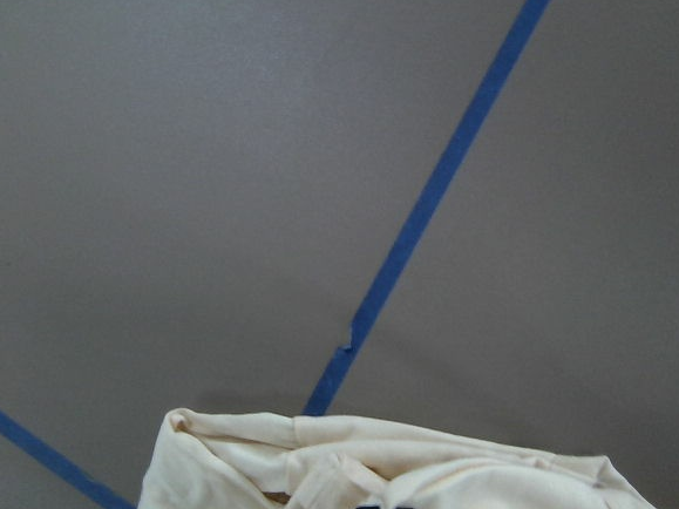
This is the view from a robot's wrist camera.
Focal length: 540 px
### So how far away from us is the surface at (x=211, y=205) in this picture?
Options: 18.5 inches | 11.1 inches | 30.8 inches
11.1 inches

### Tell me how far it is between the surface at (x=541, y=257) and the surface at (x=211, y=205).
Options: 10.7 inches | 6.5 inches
6.5 inches

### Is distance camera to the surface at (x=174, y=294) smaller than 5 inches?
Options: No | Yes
No

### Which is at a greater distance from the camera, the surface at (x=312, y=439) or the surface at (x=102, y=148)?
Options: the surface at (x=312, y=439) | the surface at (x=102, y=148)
the surface at (x=102, y=148)

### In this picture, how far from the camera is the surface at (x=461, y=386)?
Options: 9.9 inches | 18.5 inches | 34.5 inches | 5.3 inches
9.9 inches

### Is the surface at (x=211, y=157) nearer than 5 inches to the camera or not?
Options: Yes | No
No

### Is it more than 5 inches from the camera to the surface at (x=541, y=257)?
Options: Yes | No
Yes

